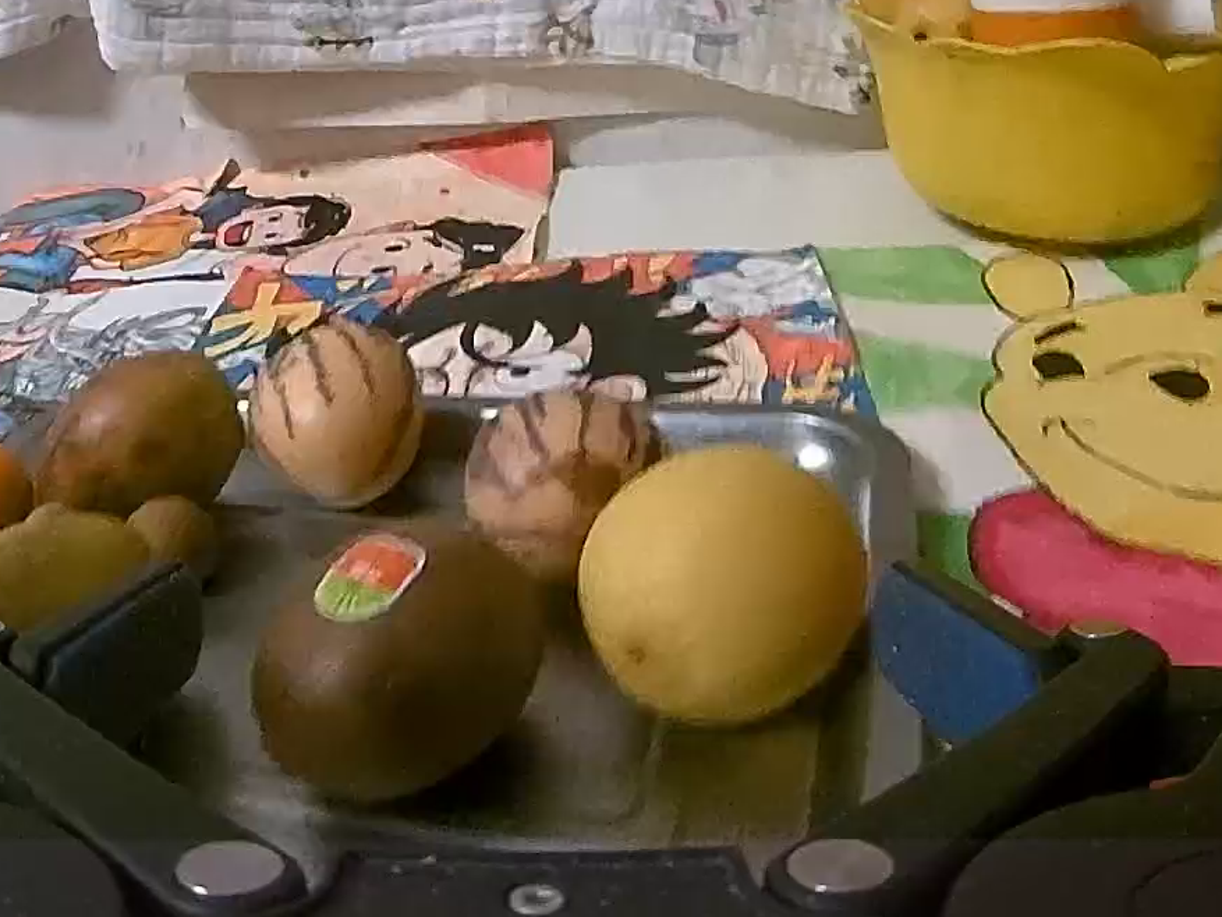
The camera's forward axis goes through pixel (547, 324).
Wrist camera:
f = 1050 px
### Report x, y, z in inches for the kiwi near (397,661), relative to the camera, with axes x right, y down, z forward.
(-1.0, 2.4, 7.0)

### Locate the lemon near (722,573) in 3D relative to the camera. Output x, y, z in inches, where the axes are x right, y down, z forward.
(1.3, 1.8, 7.3)

